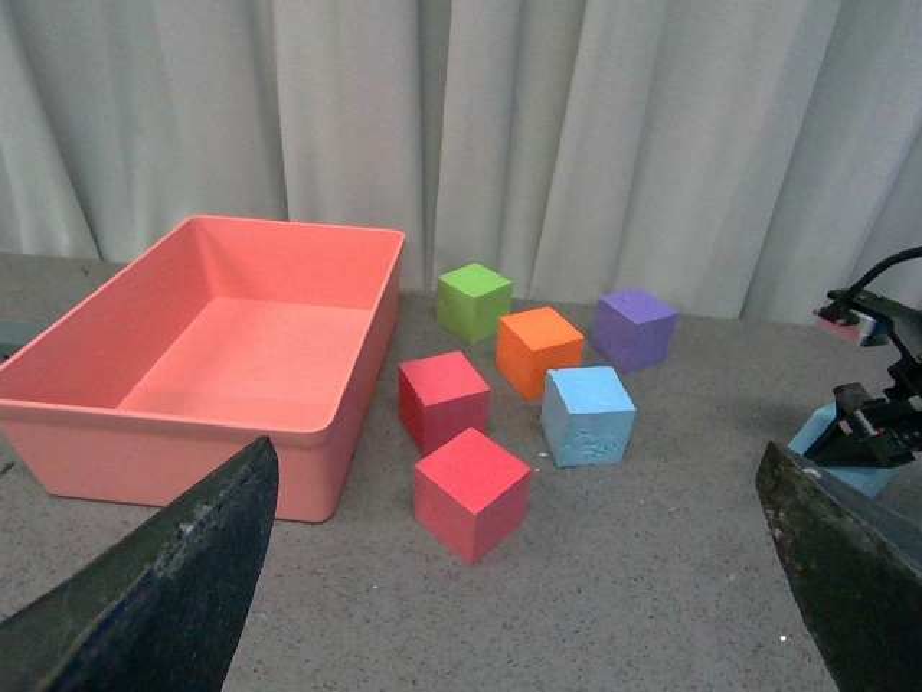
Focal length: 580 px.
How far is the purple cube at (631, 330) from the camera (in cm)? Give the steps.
Physical size ≈ 8.1 cm
Endpoints: (596, 320), (670, 341)
Apparent size = sqrt((670 - 596)^2 + (341 - 320)^2) = 77 px
Depth = focal length * physical size / apparent size = 580 * 8.1 / 77 = 61.0 cm
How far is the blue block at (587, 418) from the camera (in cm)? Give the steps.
Physical size ≈ 8.1 cm
Endpoints: (584, 368), (590, 463)
Apparent size = sqrt((590 - 584)^2 + (463 - 368)^2) = 95 px
Depth = focal length * physical size / apparent size = 580 * 8.1 / 95 = 49.5 cm
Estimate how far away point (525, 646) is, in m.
0.355
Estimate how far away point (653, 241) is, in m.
0.670
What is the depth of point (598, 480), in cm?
47.8
